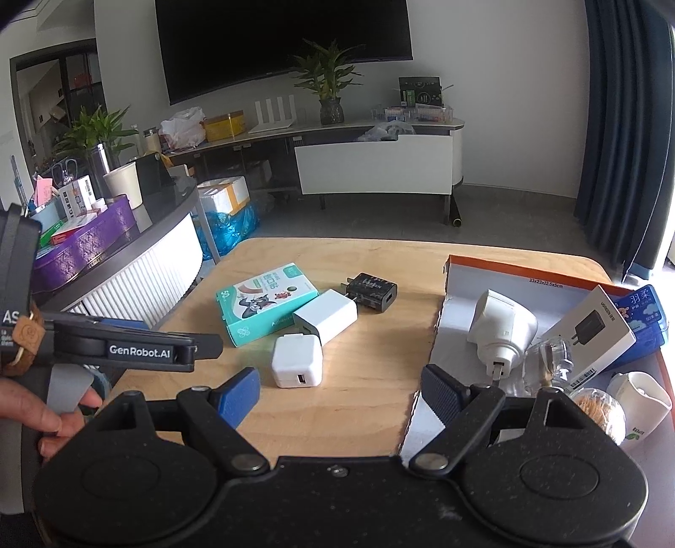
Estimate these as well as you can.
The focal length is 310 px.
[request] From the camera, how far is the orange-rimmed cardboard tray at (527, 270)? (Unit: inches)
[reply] 10.8 in from the camera.
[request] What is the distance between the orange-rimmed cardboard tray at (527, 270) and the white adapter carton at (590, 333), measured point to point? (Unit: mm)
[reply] Roughly 100 mm in a straight line.
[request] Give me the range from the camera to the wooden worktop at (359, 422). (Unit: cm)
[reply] Estimated at 22.6 cm.
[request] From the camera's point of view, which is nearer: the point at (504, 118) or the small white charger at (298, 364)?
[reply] The small white charger at (298, 364) is nearer the lens.
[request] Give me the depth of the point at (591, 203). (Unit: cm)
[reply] About 108.0 cm from the camera.
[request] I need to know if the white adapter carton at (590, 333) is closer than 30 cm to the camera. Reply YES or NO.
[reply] YES
